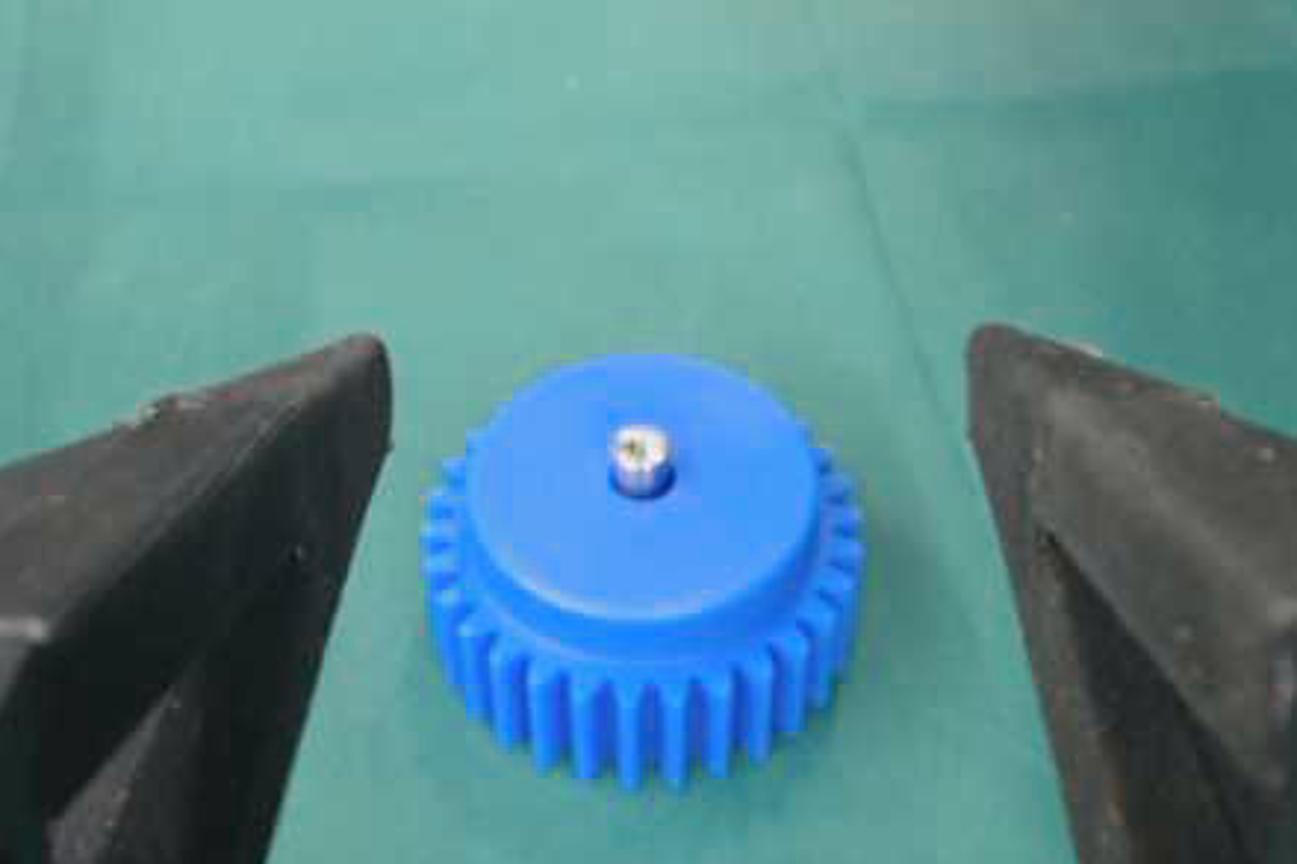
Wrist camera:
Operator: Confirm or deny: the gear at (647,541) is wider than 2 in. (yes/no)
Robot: yes
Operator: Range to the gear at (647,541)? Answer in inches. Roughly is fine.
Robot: 15
